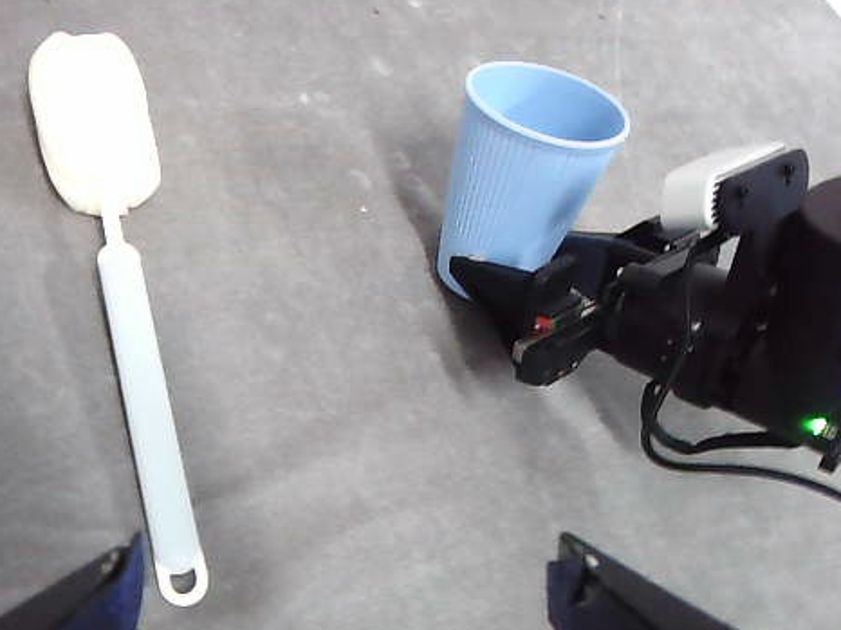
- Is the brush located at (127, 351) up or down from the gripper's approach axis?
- Move down.
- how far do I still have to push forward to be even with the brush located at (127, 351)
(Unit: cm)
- Something like 22.6 centimetres.
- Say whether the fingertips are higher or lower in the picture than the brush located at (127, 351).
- In the picture, the fingertips appear lower than the brush located at (127, 351).
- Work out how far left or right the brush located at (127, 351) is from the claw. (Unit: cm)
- Roughly 9.7 centimetres to the left.
